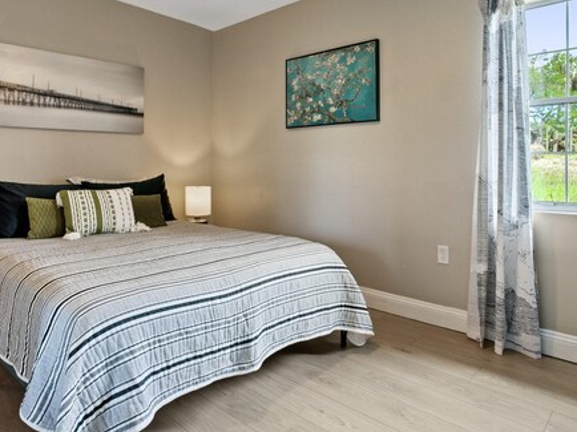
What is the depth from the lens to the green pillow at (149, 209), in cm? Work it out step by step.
Edges: (132, 196), (166, 224)
Actual span across the line of sight ≈ 33.5 cm
Apparent span = sqrt((166 - 132)^2 + (224 - 196)^2) = 44 px
Focal length ≈ 410 px
Depth = focal length * actual span / apparent span = 410 * 33.5 / 44 = 312.2 cm
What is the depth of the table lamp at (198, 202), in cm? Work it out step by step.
Edges: (197, 185), (198, 222)
Actual span across the line of sight ≈ 33.9 cm
Apparent span = sqrt((198 - 197)^2 + (222 - 185)^2) = 37 px
Depth = focal length * actual span / apparent span = 410 * 33.9 / 37 = 375.6 cm
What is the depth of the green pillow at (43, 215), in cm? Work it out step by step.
Edges: (44, 198), (44, 238)
Actual span across the line of sight ≈ 26.4 cm
Apparent span = 238 - 198 = 40 px
Depth = focal length * actual span / apparent span = 410 * 26.4 / 40 = 270.6 cm
